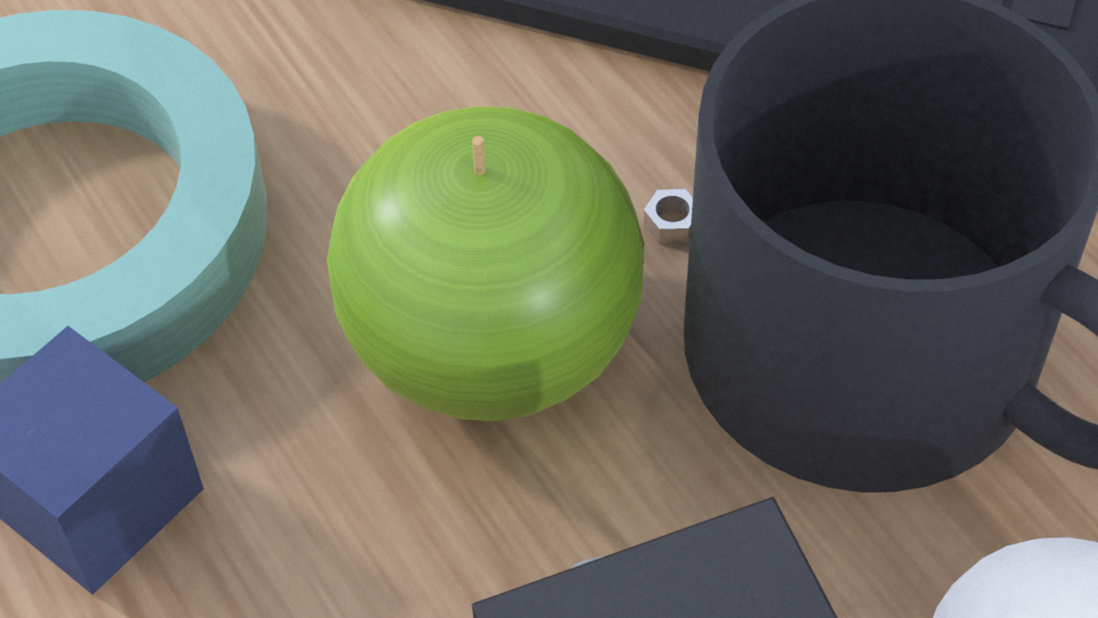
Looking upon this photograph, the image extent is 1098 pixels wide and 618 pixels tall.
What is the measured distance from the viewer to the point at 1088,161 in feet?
1.366

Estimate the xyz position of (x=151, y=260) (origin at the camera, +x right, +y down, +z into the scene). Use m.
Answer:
(-0.097, -0.012, 0.466)

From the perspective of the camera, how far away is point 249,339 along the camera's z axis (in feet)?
1.579

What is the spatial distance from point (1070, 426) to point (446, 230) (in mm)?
148

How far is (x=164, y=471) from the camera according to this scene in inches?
17.21

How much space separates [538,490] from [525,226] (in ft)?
0.235

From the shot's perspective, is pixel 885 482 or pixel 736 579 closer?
pixel 736 579

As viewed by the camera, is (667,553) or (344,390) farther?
(344,390)

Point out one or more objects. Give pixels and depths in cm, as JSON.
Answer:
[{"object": "block", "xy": [89, 459], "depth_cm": 42.0}]

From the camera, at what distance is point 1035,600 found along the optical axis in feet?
1.231

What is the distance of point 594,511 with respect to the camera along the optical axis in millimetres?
451

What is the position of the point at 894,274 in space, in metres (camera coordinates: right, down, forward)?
(0.087, -0.009, 0.485)

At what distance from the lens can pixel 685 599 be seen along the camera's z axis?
357mm

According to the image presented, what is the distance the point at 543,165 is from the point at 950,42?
101 millimetres

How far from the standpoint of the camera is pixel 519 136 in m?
0.431

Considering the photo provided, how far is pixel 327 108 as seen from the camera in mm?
526

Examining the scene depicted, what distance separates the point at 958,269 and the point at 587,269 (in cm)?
11.4

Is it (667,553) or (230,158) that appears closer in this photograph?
(667,553)
